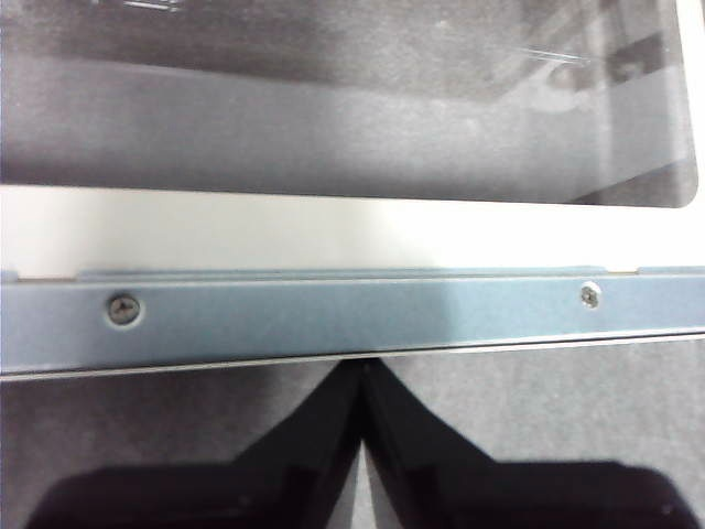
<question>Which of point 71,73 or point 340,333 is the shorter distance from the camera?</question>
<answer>Point 340,333 sits closer.</answer>
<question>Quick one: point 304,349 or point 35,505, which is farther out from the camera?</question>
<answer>Farther: point 35,505</answer>
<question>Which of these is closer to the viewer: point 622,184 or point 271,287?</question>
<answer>Point 271,287 is in front.</answer>
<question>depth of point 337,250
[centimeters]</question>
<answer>Roughly 12.7 centimeters.</answer>
